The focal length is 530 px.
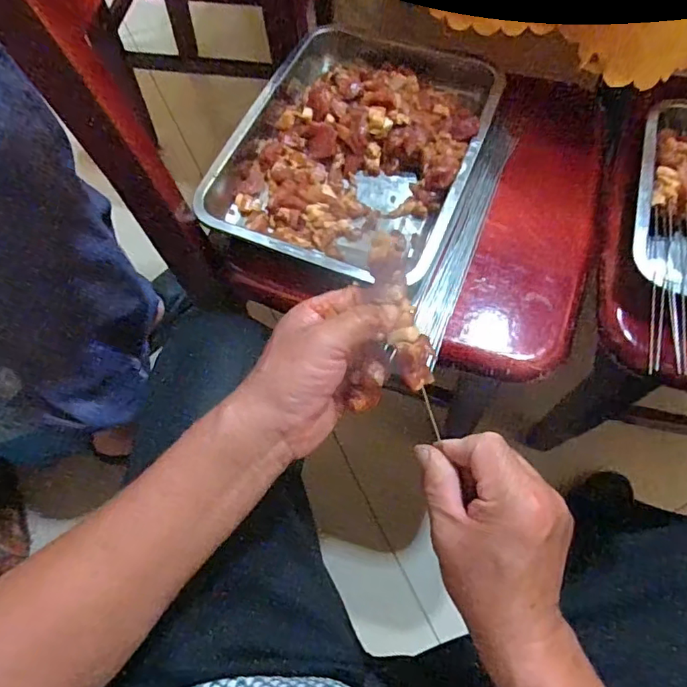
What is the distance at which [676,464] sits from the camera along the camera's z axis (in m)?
0.88

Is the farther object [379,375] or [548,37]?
[548,37]

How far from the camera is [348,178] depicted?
610 mm

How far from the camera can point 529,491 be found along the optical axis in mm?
290

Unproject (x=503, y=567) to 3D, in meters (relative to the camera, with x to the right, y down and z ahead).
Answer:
(0.086, 0.120, 0.284)

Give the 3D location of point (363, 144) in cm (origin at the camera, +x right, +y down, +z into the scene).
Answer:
(2.3, -22.6, 60.1)

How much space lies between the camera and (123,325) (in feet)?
2.16

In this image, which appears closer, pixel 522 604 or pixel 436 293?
pixel 522 604

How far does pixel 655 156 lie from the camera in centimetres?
56.2

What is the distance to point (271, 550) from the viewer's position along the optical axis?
419 millimetres

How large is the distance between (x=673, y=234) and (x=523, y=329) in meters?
0.18

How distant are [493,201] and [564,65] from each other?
0.19 m

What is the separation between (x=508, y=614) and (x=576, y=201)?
47.4cm

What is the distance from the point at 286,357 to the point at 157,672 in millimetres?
240

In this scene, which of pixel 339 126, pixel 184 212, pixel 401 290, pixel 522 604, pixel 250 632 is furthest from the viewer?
pixel 339 126

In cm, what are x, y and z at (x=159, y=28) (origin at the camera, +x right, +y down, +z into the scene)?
(-51.6, -88.5, 148.8)

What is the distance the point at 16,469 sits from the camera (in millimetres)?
851

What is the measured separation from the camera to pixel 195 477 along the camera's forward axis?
296mm

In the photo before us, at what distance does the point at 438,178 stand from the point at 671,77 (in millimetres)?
319

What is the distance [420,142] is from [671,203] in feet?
0.87

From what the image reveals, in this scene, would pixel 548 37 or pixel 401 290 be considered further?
pixel 548 37

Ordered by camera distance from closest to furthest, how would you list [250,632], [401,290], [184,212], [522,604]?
[522,604], [401,290], [250,632], [184,212]

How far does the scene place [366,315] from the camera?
31.9 centimetres
